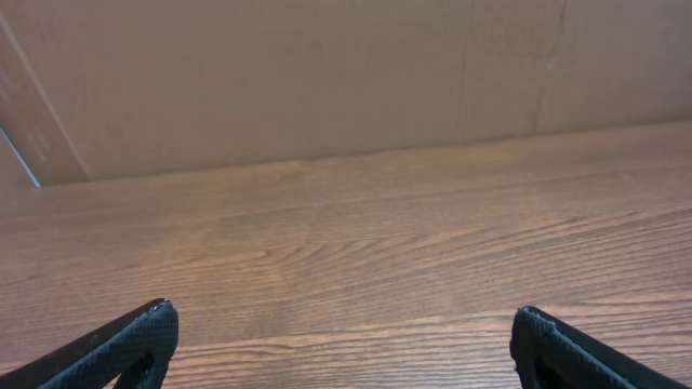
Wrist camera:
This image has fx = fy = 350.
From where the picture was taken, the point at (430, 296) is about 32cm away.
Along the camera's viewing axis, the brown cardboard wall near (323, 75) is 55cm out.
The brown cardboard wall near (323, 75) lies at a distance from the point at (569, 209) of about 39cm.
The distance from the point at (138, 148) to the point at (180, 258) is 30cm.
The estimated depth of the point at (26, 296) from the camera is 37cm.
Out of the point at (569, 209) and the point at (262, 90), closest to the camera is the point at (569, 209).
